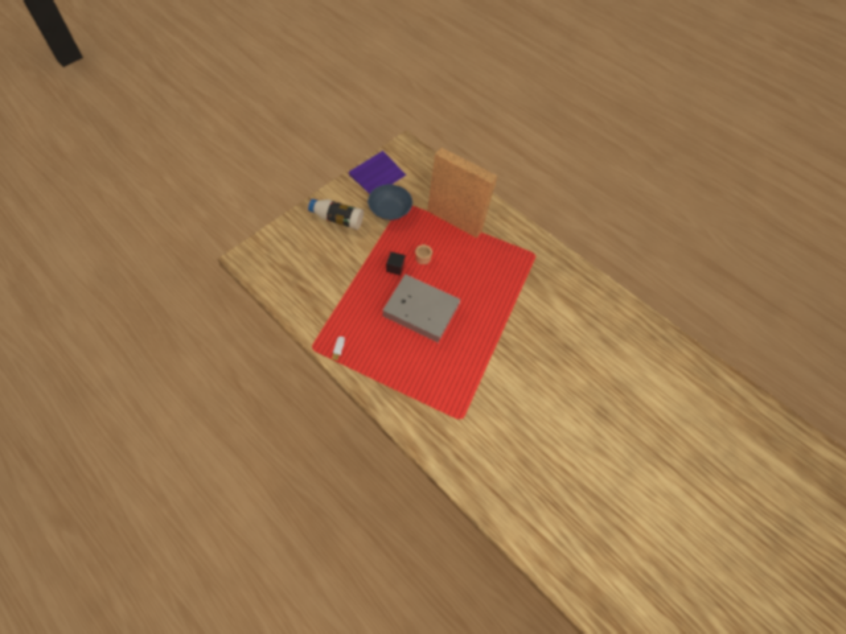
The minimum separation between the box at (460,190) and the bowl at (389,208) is 3.4 cm.
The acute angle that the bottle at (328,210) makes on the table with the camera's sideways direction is 18°.
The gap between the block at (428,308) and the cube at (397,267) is 1.4 cm.
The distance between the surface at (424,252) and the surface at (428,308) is 15.1 cm.
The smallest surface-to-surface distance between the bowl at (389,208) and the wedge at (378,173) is 2.0 cm.
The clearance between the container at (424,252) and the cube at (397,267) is 2.5 cm.
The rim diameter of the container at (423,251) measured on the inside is 2.9 cm.
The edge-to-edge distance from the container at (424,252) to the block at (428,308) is 5.4 cm.
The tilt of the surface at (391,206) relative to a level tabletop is 2°.
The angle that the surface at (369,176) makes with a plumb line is 81°.
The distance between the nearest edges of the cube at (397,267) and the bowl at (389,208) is 8.8 cm.
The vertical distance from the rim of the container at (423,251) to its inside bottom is 1.8 cm.
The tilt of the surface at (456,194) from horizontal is 90°.
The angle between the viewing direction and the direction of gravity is 30°.
